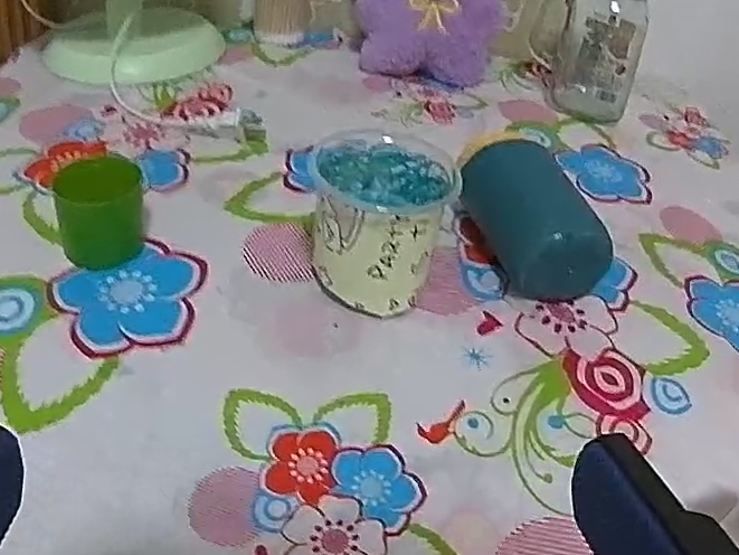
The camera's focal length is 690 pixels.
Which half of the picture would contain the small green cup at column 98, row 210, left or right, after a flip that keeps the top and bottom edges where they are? right
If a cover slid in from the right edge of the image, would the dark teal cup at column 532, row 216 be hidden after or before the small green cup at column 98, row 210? before
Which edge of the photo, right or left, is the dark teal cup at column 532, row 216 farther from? left
